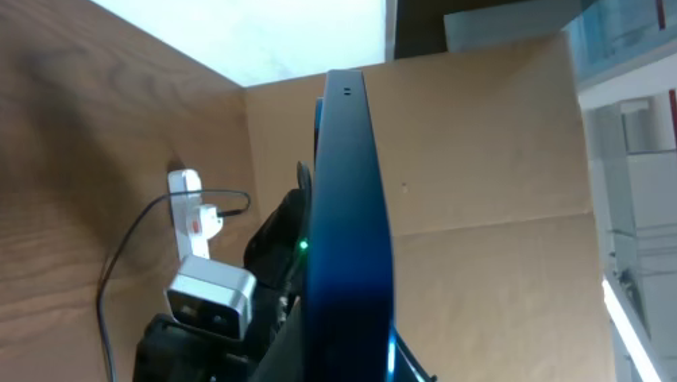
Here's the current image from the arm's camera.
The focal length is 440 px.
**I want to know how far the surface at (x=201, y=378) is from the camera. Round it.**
25 centimetres

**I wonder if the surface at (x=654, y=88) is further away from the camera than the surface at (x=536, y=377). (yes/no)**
Yes

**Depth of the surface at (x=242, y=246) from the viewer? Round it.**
93 centimetres

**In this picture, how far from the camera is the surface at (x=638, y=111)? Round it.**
298 centimetres

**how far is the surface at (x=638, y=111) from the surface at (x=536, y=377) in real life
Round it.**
273 centimetres

